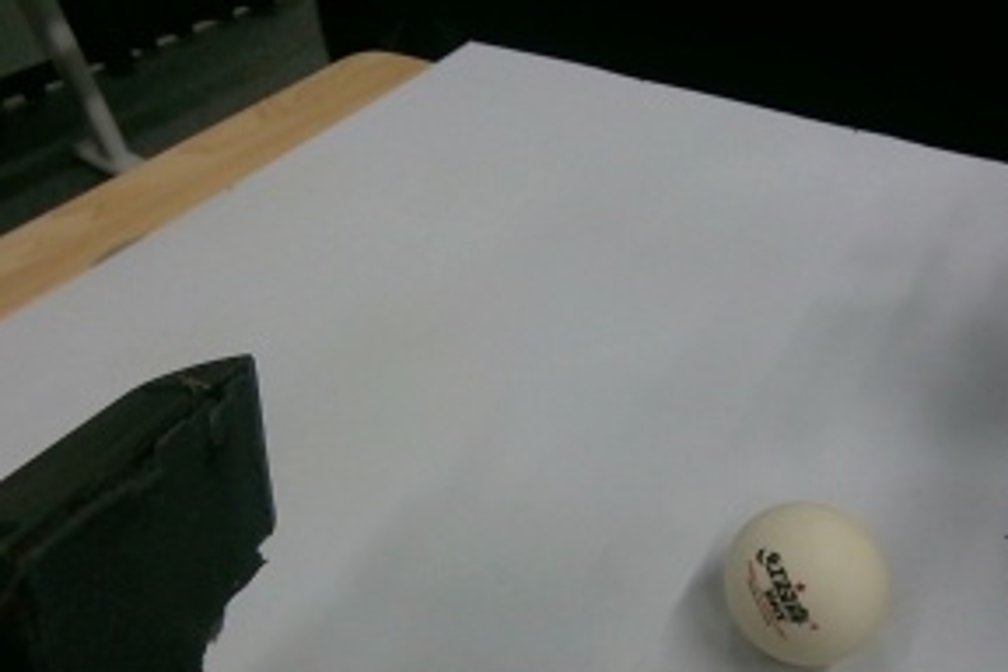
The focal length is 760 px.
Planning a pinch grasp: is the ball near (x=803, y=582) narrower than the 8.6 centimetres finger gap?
yes

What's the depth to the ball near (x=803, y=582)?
17 centimetres.

